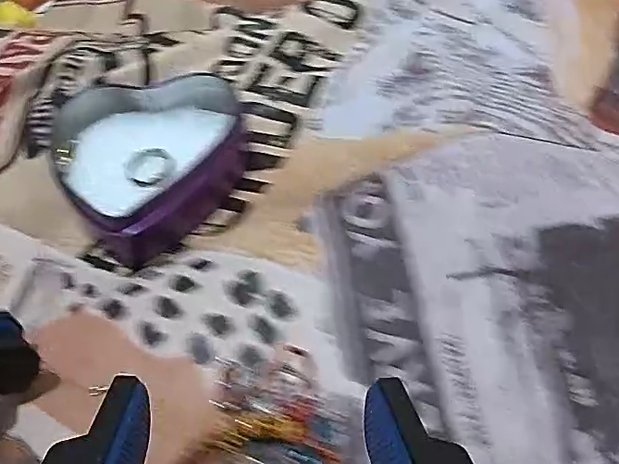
Scanning the photo from its left edge to its right, does the centre come after or before the heart box seen at (x=163, y=131)? after
Which side edge, left or right, could the heart box seen at (x=163, y=131) reach only after the longer sideways trip? right
